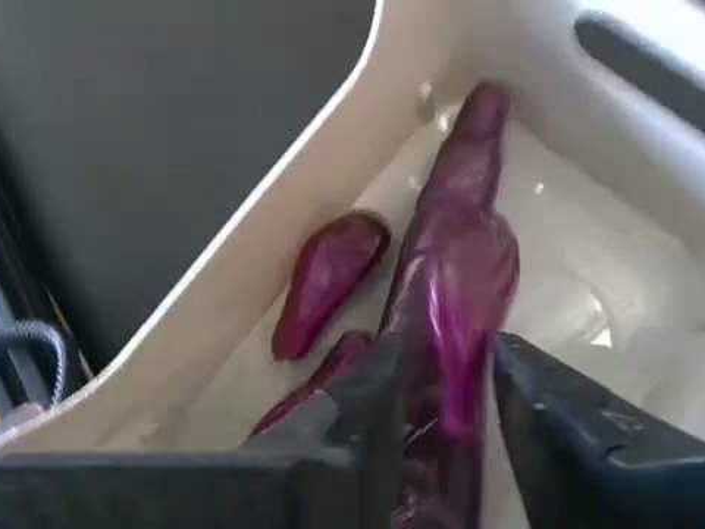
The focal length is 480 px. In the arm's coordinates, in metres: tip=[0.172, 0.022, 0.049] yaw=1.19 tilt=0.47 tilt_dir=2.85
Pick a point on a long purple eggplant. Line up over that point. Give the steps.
Long purple eggplant: at (456, 265)
Going straight down, the gripper lands at: (447, 348)
Error right in the picture ≈ 0.003 m
Error up in the picture ≈ 0.024 m
Picture right, in the arm's axes = (cos(yaw), sin(yaw)) = (cos(1.19), sin(1.19)) = (0.372, 0.928)
Picture up, in the arm's axes = (-sin(yaw), cos(yaw)) = (-0.928, 0.372)
Move = error right × picture right + error up × picture up = 0.003 × (0.372, 0.928) + 0.024 × (-0.928, 0.372) = (-0.021, 0.012) m
New position = tip + move = (0.172, 0.022) + (-0.021, 0.012) = (0.151, 0.034) m
Distance to move = √((-0.021)² + 0.012²) = 0.024 m
Lined up before moving (within 0.02 m)? 0.024 ≥ 0.02, so no
